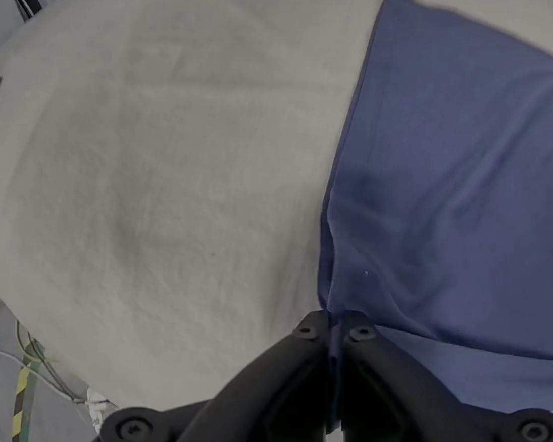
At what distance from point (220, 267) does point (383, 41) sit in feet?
0.884

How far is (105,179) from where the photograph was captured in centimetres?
20.9

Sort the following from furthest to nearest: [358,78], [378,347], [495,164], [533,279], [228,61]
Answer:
1. [228,61]
2. [358,78]
3. [495,164]
4. [533,279]
5. [378,347]

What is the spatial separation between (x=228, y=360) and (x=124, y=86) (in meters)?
0.270

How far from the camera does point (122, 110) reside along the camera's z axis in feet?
0.782

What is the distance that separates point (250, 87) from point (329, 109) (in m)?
0.073

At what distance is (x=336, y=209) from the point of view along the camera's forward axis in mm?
179

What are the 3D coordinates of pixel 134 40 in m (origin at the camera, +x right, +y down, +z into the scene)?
(-0.194, -0.218, 0.292)

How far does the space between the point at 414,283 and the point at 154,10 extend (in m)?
0.464

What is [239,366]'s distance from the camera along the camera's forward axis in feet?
0.493

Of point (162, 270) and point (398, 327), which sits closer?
point (398, 327)

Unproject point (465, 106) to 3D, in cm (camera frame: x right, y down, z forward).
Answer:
(16.7, -10.2, 20.3)

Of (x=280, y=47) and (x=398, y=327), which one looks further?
(x=280, y=47)

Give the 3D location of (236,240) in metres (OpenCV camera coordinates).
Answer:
(-0.025, 0.013, 0.179)

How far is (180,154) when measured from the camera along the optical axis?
21.0 centimetres

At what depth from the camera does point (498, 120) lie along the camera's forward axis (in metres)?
0.194

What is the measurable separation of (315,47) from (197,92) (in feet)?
0.412

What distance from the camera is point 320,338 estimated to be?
0.291 feet

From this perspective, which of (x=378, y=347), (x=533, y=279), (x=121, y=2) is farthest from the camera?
(x=121, y=2)

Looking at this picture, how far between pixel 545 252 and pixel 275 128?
0.234 metres

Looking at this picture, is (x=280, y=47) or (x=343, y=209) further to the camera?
(x=280, y=47)

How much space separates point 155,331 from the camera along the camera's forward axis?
0.162m

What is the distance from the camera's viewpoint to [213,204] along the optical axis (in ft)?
0.625
